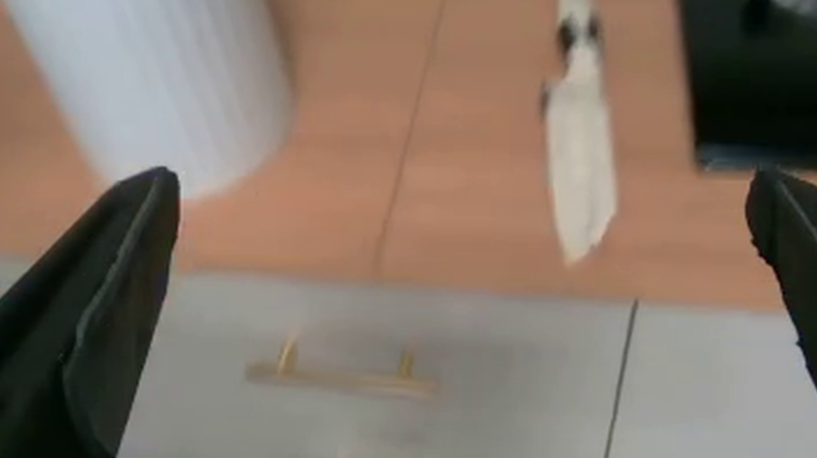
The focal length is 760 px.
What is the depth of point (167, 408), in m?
0.703
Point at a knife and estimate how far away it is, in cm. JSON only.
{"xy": [577, 142], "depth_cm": 50.0}
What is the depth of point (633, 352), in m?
0.512
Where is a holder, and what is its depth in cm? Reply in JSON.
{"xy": [130, 5], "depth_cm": 39.5}
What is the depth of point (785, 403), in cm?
53.6
